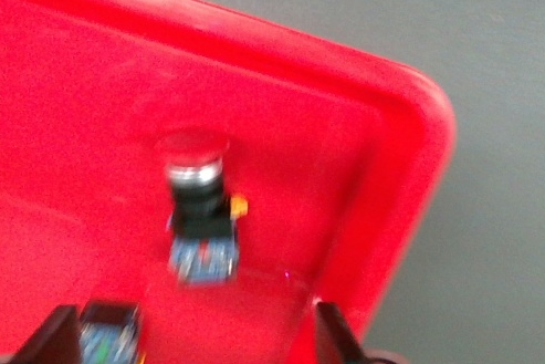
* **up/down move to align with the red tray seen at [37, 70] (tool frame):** up: 10.9 cm
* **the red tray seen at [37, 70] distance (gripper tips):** 15.0 cm
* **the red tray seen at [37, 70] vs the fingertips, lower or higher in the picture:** higher
